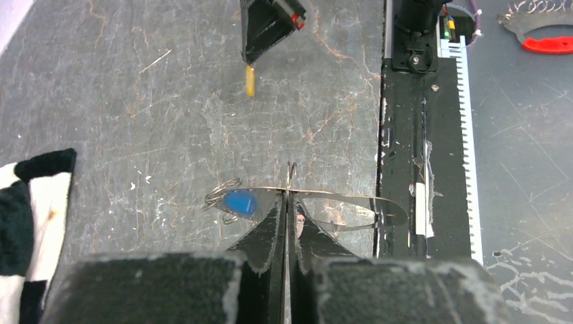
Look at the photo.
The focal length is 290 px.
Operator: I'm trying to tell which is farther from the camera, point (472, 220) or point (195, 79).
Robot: point (195, 79)
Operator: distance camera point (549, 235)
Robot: approx. 14.1 inches
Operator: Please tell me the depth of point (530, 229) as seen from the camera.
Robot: approx. 14.2 inches
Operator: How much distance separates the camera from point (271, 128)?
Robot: approx. 17.5 inches
